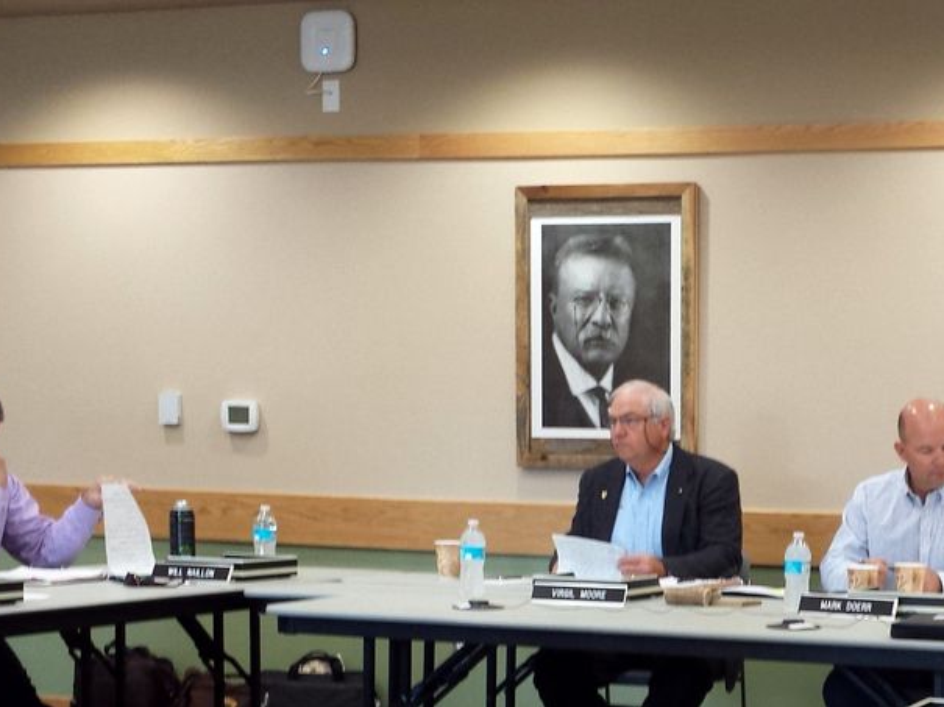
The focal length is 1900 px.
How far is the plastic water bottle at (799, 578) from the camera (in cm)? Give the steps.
Edge pixels: (799, 531), (793, 615)
Actual span ≈ 21.7 cm
Apparent span = sqrt((799 - 793)^2 + (615 - 531)^2) = 84 px
Distance from the camera = focal length * actual span / apparent span = 1900 * 21.7 / 84 = 490.8 cm
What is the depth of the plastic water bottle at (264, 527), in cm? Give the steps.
Edge pixels: (264, 503), (264, 556)
Actual span ≈ 16.8 cm
Apparent span = 556 - 503 = 53 px
Distance from the camera = focal length * actual span / apparent span = 1900 * 16.8 / 53 = 602.3 cm
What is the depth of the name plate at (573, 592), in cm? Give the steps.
Edge pixels: (531, 589), (628, 595)
Actual span ≈ 25.2 cm
Apparent span = sqrt((628 - 531)^2 + (595 - 589)^2) = 97 px
Distance from the camera = focal length * actual span / apparent span = 1900 * 25.2 / 97 = 493.6 cm
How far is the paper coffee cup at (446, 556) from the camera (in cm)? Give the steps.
Edge pixels: (446, 539), (447, 578)
Actual span ≈ 11.6 cm
Apparent span = sqrt((447 - 446)^2 + (578 - 539)^2) = 39 px
Distance from the camera = focal length * actual span / apparent span = 1900 * 11.6 / 39 = 565.1 cm
